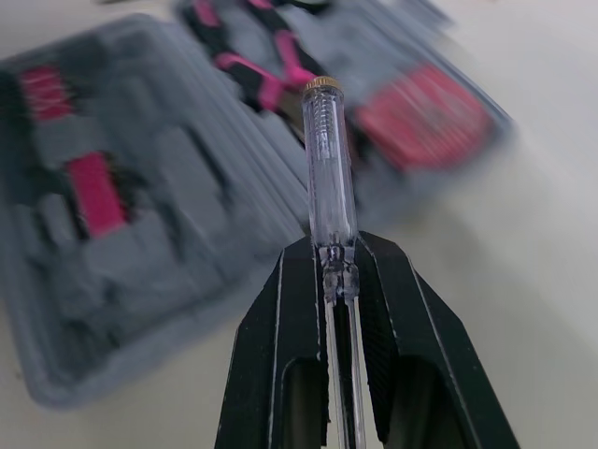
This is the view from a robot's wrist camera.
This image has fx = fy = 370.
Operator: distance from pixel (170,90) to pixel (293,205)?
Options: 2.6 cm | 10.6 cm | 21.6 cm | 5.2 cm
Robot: 10.6 cm
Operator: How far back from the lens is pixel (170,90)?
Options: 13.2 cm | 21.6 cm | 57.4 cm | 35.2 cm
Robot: 21.6 cm
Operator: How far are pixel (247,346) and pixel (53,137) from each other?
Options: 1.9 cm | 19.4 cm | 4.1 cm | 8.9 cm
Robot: 19.4 cm
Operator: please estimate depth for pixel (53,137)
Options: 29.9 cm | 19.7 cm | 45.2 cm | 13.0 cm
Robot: 19.7 cm
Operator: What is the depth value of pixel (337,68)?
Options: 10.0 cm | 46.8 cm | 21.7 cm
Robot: 21.7 cm
